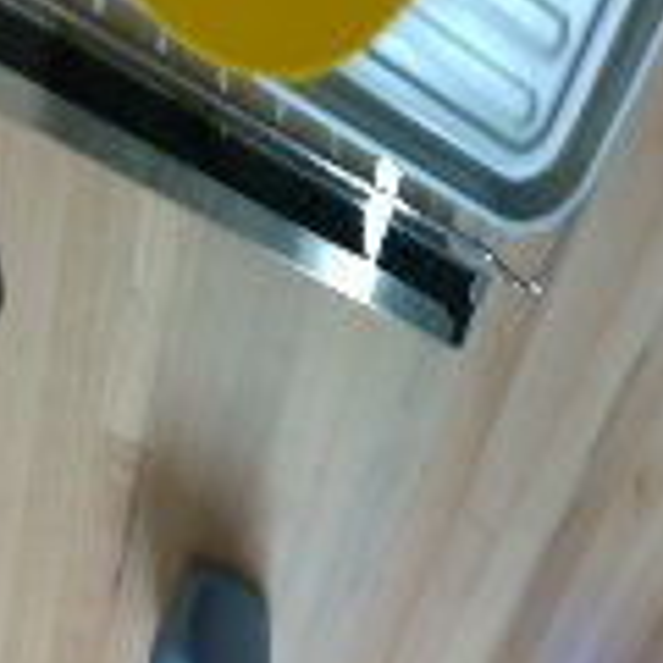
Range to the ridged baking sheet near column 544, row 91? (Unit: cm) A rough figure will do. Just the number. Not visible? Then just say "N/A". 25
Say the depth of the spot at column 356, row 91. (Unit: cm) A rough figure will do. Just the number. 25
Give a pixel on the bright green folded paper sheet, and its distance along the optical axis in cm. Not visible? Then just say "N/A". N/A
